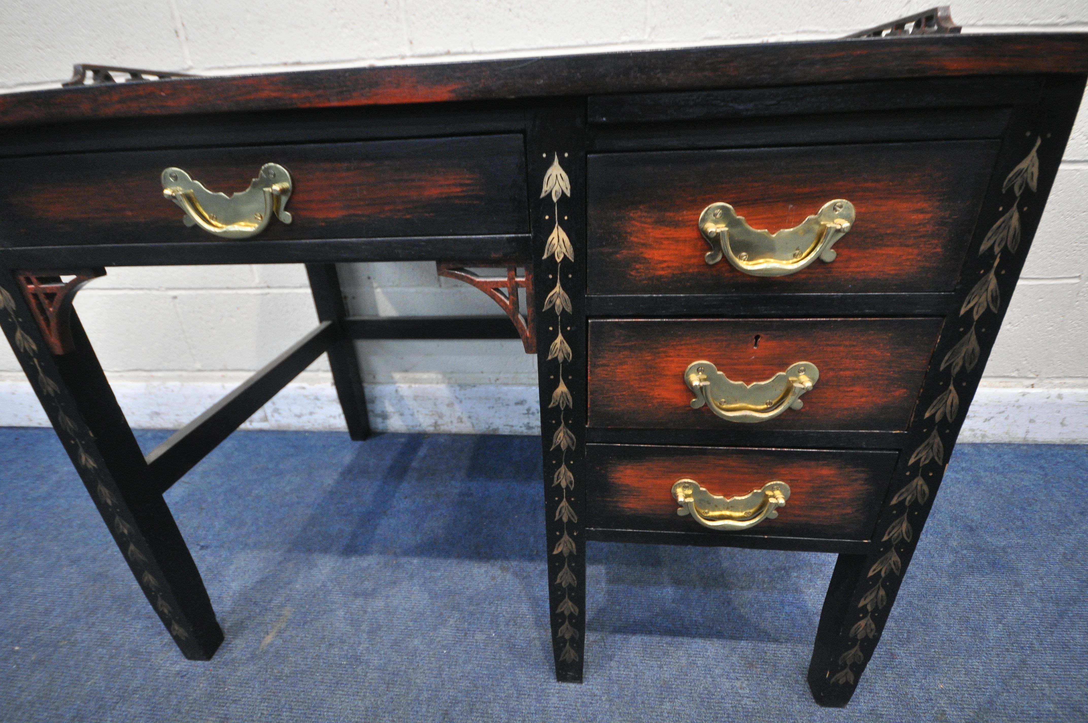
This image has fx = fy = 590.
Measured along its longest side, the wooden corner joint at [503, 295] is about 0.131 meters.
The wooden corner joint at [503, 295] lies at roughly 0.684 meters from the camera.
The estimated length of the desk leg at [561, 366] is 0.648 meters.
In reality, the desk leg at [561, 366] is 0.049 meters wide.
